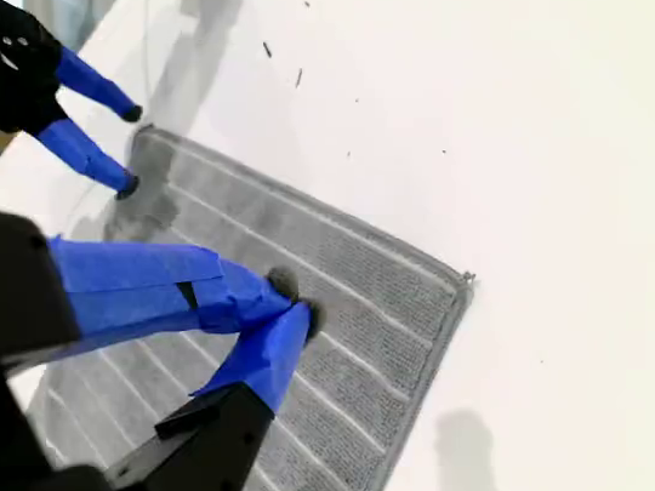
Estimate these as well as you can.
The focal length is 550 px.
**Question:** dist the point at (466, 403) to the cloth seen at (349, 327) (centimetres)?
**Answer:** 6.6 cm.

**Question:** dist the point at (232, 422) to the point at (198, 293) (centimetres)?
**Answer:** 2.5 cm.

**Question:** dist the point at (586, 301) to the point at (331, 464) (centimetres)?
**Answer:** 13.1 cm.

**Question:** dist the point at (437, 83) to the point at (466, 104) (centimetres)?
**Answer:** 1.9 cm.

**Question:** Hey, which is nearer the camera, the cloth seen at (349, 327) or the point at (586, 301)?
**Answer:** The point at (586, 301).

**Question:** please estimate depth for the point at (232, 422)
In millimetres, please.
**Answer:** 100 mm.

